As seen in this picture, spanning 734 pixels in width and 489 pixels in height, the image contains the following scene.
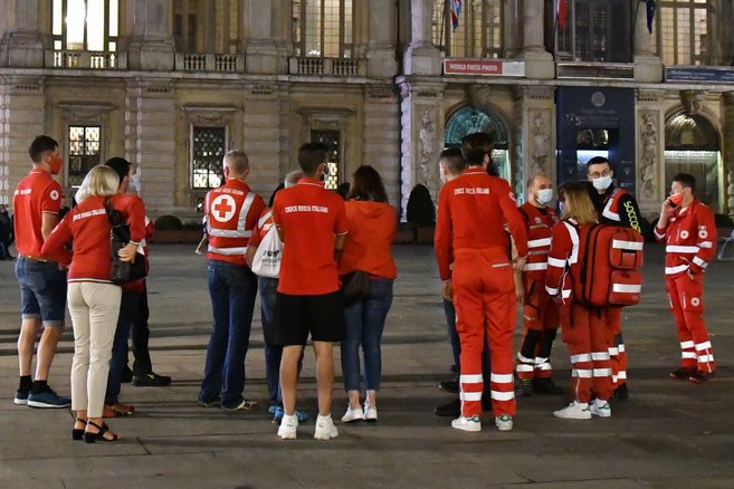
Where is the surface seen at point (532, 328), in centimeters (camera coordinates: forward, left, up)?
(1060, -138, -70)

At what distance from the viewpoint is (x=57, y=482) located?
22.6ft

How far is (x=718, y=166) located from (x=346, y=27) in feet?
50.3

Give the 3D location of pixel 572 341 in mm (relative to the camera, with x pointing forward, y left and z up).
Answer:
(9574, -1552, -722)

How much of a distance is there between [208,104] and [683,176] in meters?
33.2

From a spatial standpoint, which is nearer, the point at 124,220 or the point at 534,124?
the point at 124,220

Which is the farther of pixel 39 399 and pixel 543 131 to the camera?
pixel 543 131

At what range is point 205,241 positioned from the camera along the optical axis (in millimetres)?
10489

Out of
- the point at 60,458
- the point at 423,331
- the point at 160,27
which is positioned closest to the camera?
the point at 60,458

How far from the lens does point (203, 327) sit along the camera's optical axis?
15.6m

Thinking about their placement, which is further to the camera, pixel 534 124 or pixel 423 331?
pixel 534 124

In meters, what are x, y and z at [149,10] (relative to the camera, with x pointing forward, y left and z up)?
(43.31, 7.78, 8.35)

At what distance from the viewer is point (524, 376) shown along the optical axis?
11018 millimetres

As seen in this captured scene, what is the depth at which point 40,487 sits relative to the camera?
22.2 ft

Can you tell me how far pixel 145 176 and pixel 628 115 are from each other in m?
18.0

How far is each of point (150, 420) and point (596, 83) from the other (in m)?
39.3

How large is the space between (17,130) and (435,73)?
49.0 feet

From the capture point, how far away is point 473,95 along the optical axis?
4538 centimetres

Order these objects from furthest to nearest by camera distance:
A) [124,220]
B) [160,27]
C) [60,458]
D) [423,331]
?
1. [160,27]
2. [423,331]
3. [124,220]
4. [60,458]

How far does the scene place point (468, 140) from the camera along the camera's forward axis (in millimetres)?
8713

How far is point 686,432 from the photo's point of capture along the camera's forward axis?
877 centimetres

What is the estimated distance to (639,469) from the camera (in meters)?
7.51

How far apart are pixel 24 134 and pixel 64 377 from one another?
32951 mm
